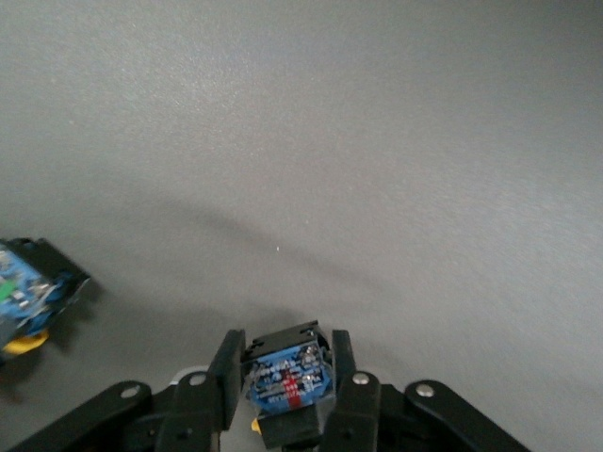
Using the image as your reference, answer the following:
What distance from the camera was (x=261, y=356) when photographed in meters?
0.144

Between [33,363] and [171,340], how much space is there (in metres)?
0.073

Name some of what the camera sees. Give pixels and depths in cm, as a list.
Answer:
- yellow button (256, 426): 14.8 cm

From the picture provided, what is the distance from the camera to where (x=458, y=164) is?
18.2 cm

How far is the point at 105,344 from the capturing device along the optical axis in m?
0.187

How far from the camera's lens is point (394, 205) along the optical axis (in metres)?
0.183

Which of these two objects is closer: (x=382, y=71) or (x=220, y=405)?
(x=220, y=405)

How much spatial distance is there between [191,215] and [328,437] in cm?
13.0

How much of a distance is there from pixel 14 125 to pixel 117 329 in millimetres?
115

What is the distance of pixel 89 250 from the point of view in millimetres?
185

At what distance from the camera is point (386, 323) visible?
0.185 metres

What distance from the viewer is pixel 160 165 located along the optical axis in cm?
18.3

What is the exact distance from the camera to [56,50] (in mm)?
181

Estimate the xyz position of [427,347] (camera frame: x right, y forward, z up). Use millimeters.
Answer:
(63, 186, -62)

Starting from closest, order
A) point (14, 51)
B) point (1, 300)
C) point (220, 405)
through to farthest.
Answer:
1. point (220, 405)
2. point (1, 300)
3. point (14, 51)

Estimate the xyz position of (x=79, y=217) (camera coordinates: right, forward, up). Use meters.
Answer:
(-0.114, 0.184, 0.005)

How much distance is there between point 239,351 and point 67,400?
11.1cm
